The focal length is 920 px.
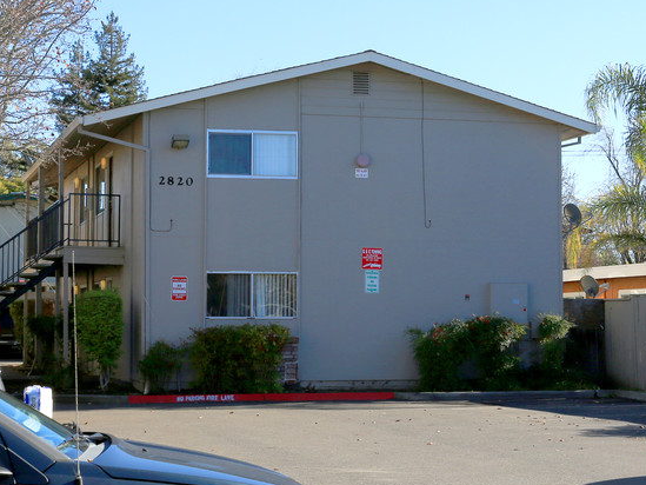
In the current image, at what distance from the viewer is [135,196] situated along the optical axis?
744 inches

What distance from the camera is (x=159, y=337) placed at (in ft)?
59.0

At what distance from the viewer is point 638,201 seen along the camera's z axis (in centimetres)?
1978

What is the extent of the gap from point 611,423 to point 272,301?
24.4 feet

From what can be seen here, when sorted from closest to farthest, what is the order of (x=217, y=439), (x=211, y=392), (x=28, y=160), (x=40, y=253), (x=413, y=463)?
(x=413, y=463)
(x=217, y=439)
(x=211, y=392)
(x=40, y=253)
(x=28, y=160)

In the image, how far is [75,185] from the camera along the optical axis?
86.0 feet

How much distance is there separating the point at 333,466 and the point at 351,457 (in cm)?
69

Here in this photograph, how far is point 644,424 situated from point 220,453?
21.1ft

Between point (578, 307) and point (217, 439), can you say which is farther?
point (578, 307)

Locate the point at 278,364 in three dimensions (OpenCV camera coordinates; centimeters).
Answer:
(-85, 232, 1754)

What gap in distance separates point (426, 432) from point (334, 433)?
127cm

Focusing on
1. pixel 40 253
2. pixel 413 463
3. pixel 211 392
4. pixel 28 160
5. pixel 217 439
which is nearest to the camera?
pixel 413 463

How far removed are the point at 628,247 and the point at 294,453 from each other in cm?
1276

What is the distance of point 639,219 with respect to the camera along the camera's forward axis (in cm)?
1994

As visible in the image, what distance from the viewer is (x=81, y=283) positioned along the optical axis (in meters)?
24.1

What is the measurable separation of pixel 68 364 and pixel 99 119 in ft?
16.0

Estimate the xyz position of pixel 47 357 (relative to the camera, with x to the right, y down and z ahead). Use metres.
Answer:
(-5.82, 2.42, 19.54)

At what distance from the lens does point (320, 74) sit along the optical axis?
1879 centimetres

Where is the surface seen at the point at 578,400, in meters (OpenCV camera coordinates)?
(4.86, 3.01, 17.36)

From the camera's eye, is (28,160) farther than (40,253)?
Yes

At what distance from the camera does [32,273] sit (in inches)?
874

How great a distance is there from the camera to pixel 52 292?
28819 millimetres
